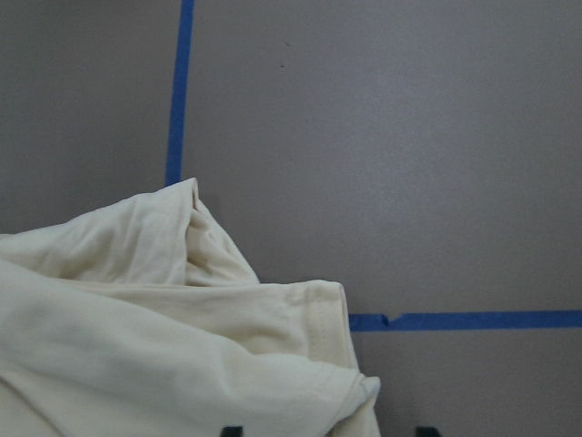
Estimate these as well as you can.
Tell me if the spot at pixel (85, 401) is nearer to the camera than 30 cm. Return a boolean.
true
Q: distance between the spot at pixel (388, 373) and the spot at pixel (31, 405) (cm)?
18.0
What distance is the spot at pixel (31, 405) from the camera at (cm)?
20.2
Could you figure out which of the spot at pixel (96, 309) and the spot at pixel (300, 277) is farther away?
spot at pixel (300, 277)
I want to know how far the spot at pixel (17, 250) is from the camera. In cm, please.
23.2
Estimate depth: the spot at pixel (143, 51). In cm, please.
31.1
